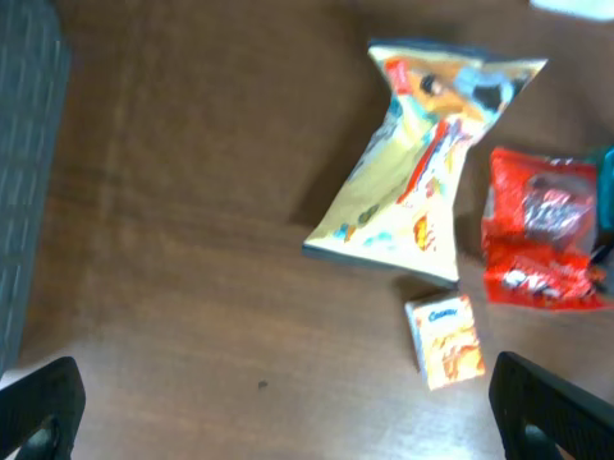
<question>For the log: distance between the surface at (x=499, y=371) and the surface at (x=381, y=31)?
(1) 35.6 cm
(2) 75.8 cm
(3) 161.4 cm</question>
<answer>(1)</answer>
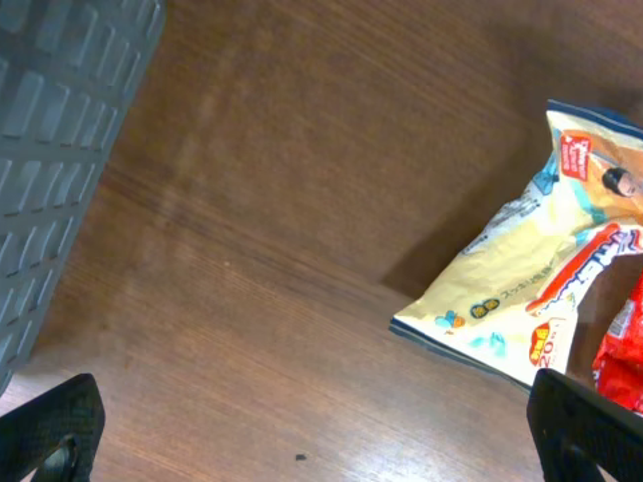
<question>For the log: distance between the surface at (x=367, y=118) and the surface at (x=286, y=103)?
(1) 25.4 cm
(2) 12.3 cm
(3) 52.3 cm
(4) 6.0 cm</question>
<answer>(4)</answer>
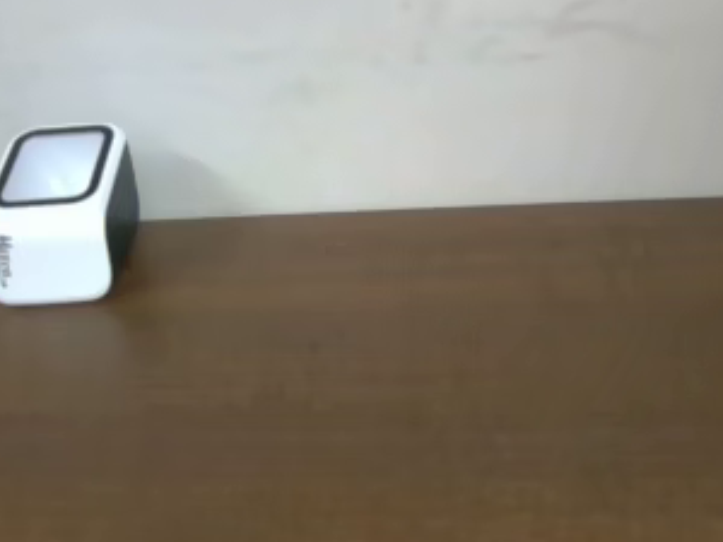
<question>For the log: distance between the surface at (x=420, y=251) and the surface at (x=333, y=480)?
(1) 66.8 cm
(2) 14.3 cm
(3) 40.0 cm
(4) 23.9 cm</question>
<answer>(4)</answer>
